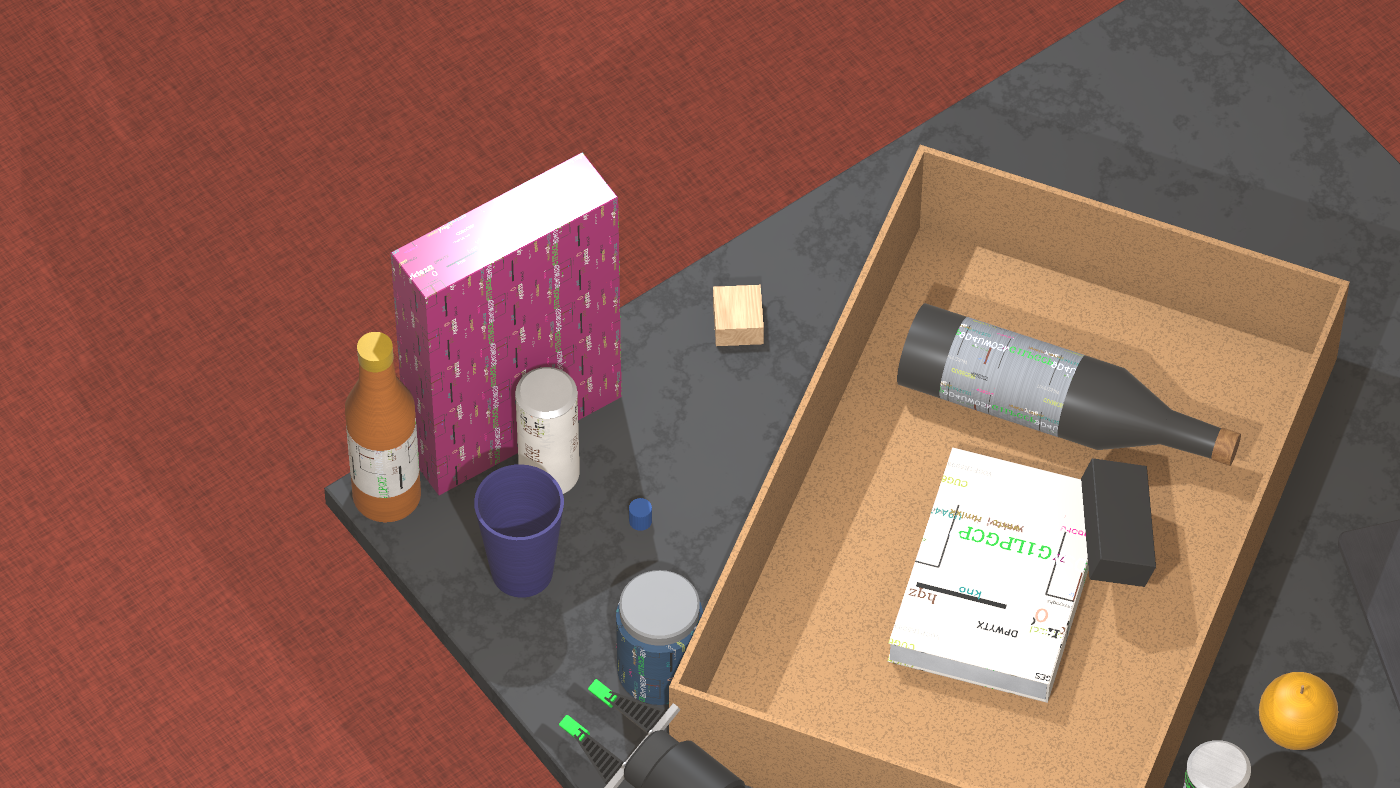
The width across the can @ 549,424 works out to 0.05 meters.
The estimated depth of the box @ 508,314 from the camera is 4.93 meters.
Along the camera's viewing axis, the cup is 5.04 meters out.
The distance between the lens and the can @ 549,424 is 4.99 meters.
